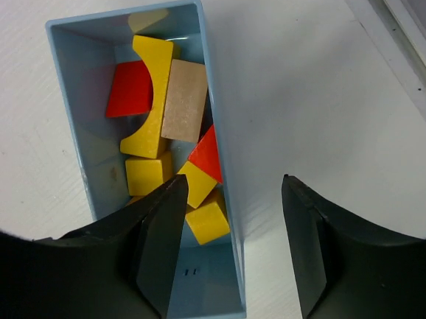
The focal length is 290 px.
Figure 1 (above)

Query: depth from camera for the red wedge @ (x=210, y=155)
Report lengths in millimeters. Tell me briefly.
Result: Approximately 187 mm.
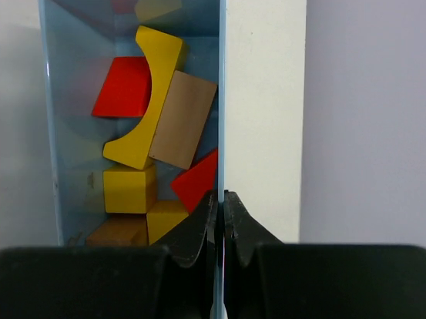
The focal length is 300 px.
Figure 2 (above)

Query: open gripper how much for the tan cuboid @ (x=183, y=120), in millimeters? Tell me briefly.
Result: Something like 24 mm.
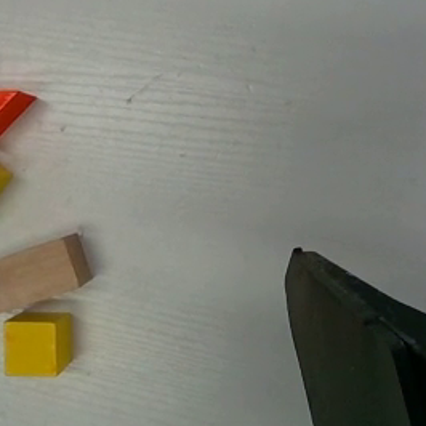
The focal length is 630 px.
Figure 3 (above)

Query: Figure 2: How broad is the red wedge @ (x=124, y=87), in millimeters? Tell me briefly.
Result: Looks like 26 mm.
